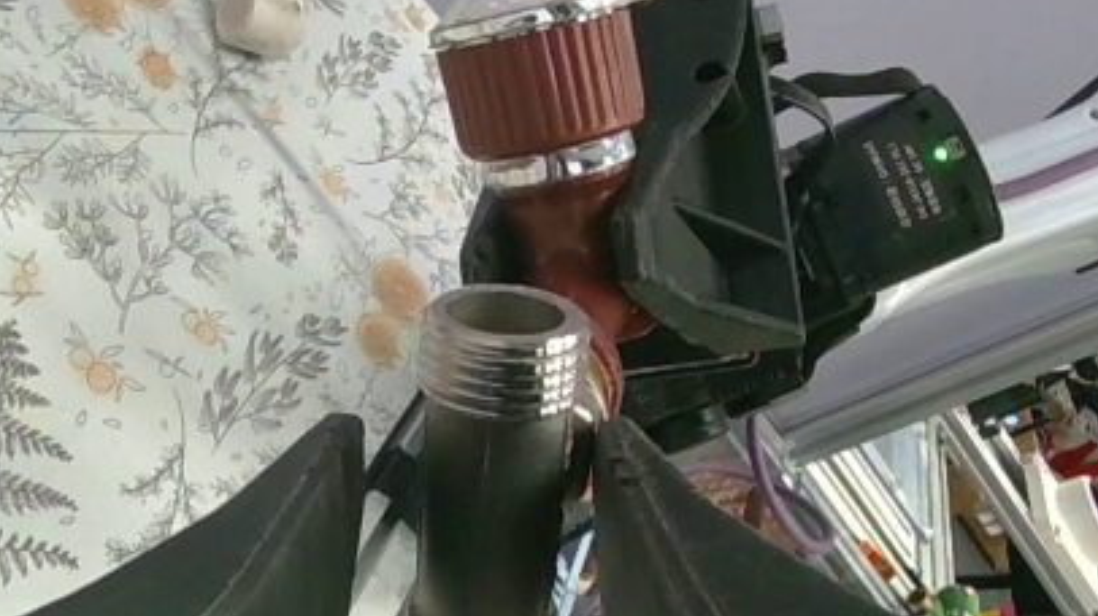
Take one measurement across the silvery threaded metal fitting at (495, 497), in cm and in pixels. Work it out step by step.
True size ≈ 1.8 cm
Endpoints: (427, 494), (564, 501)
Size in the image = sqrt((564 - 427)^2 + (501 - 494)^2) = 137 px
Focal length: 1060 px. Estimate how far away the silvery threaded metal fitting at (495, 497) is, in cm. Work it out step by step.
Distance from the camera = focal length * true size / size in the image = 1060 * 1.8 / 137 = 13.9 cm
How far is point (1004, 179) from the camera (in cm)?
42.6
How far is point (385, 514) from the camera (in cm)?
47.3
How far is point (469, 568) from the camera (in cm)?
13.8
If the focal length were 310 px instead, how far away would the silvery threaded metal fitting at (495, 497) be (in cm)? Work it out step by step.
Distance from the camera = focal length * true size / size in the image = 310 * 1.8 / 137 = 4.1 cm
